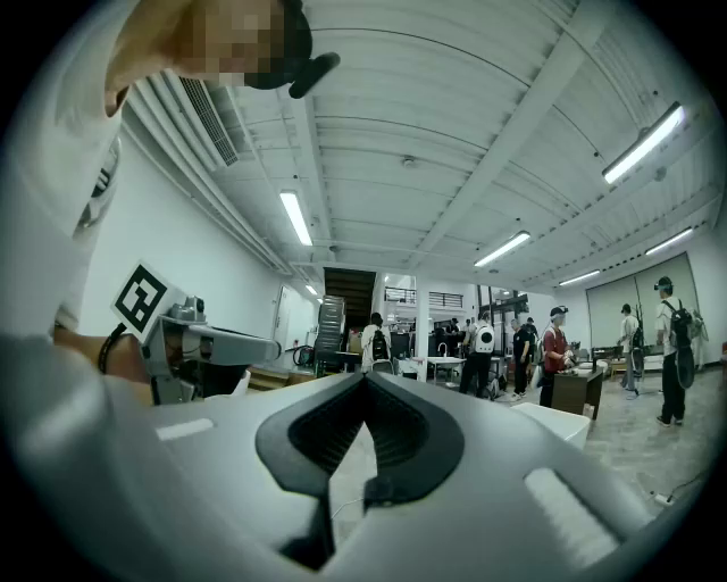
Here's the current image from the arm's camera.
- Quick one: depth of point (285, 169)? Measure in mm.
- 1557 millimeters.
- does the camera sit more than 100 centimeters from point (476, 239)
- Yes.
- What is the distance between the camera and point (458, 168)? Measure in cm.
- 140.4 centimeters.
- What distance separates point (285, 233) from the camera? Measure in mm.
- 2856 millimeters.
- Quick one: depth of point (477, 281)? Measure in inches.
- 152.4 inches.
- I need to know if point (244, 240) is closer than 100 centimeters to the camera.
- No.
